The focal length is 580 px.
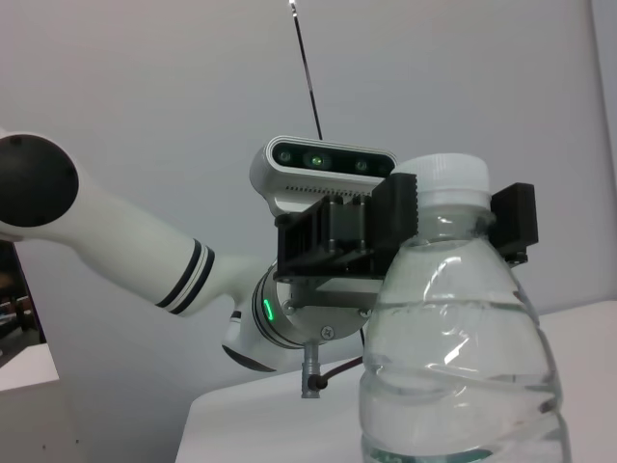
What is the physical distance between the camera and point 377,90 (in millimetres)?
723

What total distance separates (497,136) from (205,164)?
0.368 m

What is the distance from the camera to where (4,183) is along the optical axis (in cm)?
37.2

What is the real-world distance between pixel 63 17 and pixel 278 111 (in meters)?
0.259

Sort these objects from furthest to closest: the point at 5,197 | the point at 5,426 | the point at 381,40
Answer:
the point at 5,426 > the point at 381,40 > the point at 5,197

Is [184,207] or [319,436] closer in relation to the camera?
[319,436]

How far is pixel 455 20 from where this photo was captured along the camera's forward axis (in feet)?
2.350

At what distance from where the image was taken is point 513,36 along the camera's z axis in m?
0.724

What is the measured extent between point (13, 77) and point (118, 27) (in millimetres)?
130

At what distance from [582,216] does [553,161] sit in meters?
0.084

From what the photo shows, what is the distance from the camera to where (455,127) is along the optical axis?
73.9cm

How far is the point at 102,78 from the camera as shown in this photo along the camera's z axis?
67.8cm

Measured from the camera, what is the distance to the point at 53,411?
1524 millimetres

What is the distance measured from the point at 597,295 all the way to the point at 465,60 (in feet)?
1.197

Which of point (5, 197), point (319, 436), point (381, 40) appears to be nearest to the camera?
point (5, 197)

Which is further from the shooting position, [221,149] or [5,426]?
[5,426]

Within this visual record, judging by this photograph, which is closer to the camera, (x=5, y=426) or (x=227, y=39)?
(x=227, y=39)

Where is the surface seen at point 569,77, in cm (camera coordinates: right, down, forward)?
(31.6, -19.4, 73.5)

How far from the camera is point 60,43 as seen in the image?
663mm

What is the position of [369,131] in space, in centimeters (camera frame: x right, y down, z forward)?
(6.8, -12.8, 73.3)

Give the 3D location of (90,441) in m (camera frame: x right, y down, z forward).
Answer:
(-0.295, 0.272, 0.773)

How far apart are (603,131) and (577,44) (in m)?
0.113

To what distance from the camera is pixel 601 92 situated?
2.417ft
